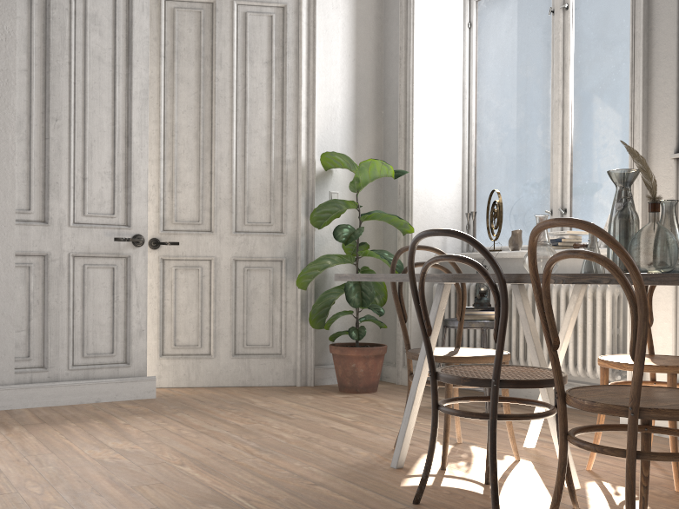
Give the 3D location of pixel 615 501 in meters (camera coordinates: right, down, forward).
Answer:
(0.95, 0.85, 2.64)

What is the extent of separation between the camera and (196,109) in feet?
17.5

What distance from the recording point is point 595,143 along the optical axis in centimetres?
479

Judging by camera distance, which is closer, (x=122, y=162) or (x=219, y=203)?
(x=122, y=162)

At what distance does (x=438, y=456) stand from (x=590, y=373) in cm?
139

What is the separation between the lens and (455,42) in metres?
5.72

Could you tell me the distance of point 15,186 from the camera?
4.40 metres

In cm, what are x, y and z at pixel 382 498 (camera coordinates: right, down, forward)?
(15, 84, 264)

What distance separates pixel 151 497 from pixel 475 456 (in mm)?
1402

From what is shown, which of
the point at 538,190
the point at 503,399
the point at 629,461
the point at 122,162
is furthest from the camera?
the point at 538,190

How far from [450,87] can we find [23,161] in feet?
9.84

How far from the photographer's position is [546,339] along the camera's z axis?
2.15 m

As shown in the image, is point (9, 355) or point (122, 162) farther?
point (122, 162)

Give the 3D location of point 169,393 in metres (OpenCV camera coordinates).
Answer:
(-1.12, 0.91, 5.00)

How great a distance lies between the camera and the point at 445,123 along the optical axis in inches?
223

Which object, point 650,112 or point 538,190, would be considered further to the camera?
point 538,190

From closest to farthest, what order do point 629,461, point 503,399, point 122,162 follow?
point 629,461 → point 503,399 → point 122,162

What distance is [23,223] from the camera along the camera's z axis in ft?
14.5

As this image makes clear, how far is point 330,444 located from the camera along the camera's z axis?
11.5ft

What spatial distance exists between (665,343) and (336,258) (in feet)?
7.15

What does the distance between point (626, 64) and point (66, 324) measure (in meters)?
3.66

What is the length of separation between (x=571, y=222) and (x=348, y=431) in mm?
2189

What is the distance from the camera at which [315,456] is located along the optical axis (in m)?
3.26
